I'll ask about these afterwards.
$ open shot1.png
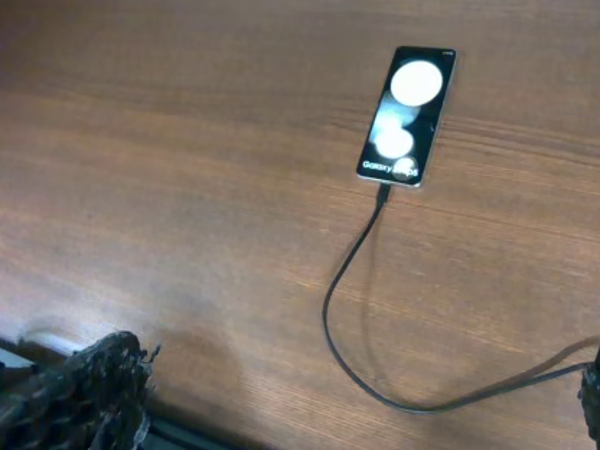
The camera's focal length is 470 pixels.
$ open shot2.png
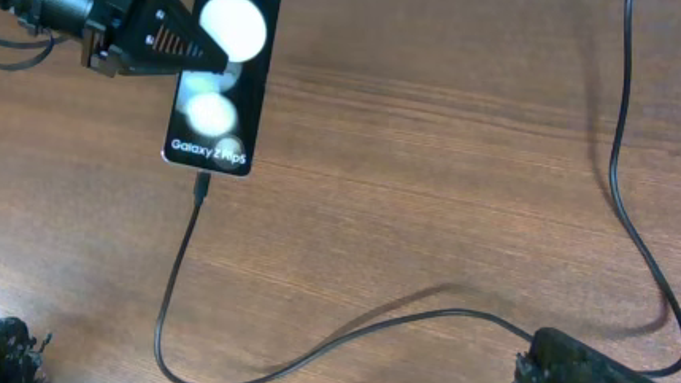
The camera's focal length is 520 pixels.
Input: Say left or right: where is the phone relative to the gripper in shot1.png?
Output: Right
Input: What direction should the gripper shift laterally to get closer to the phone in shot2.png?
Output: Left
